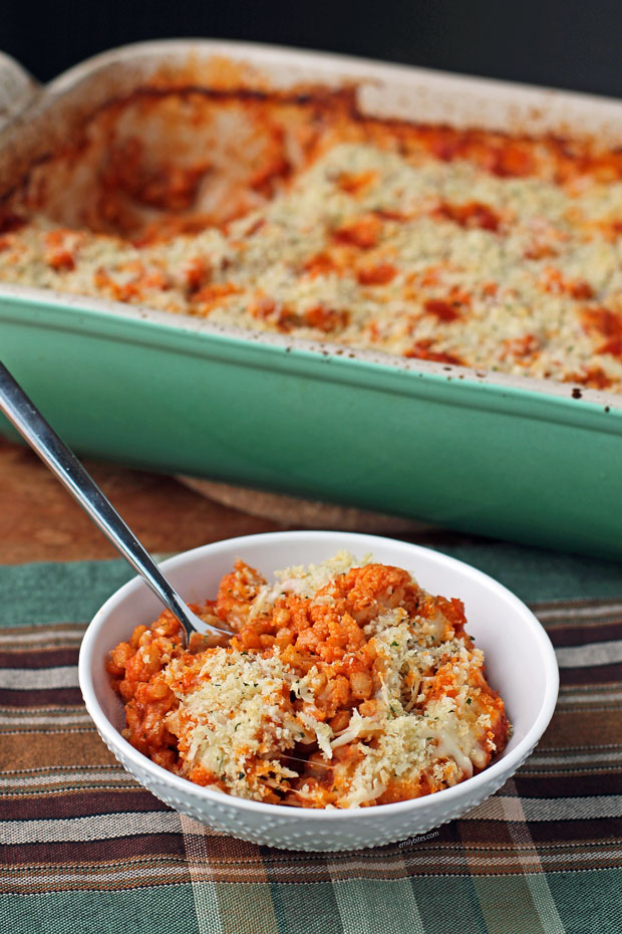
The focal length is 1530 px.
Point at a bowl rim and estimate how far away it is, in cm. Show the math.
Location: (319, 814)
Edge pixels: (78, 682), (556, 698)
Span in the image = √((556 - 78)² + (698 - 682)²) = 478 px
Real span ≈ 14.1 cm
Distance = focal length · real span / span in the image = 1530 · 14.1 / 478 = 45.1 cm
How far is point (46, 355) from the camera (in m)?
0.621
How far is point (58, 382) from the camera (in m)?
0.630
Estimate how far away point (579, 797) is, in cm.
50.6
